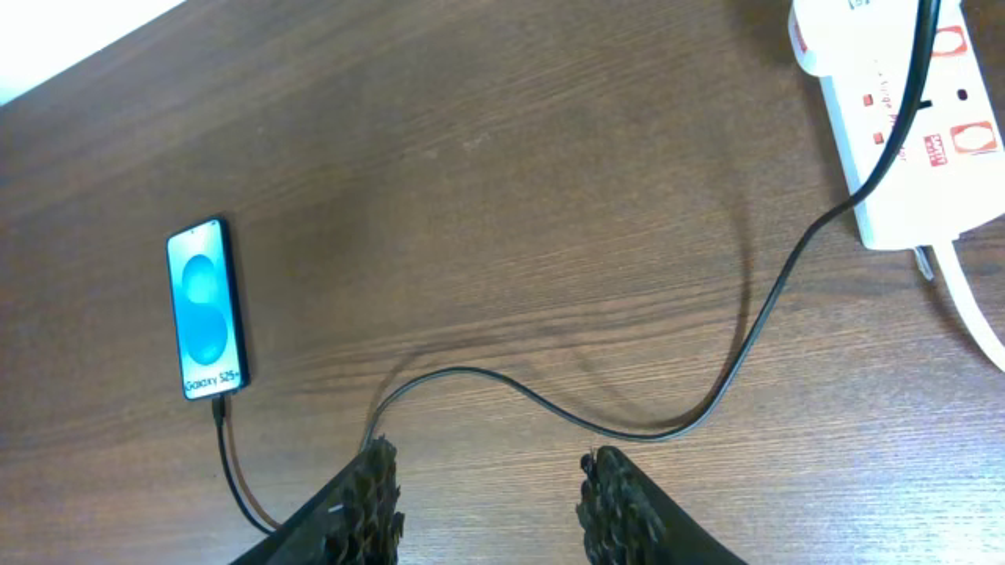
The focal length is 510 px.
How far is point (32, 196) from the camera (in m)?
0.59
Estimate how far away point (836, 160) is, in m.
0.30
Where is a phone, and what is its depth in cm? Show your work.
Position in the image: (200, 266)
Edge pixels: (193, 226), (217, 393)
Span in pixels = √((217 - 193)² + (393 - 226)²) = 169 px
True span ≈ 15.7 cm
Distance = focal length · true span / span in pixels = 510 · 15.7 / 169 = 47.4 cm
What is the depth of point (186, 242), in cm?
48.1
